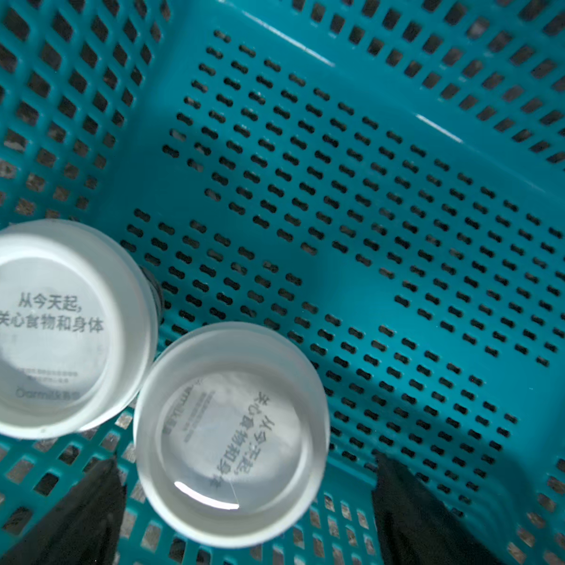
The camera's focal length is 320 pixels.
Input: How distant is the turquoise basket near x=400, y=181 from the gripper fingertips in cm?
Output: 16.2 cm in a straight line.
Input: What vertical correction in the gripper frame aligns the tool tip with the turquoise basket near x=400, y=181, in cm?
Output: Move the gripper 5.9 cm up.
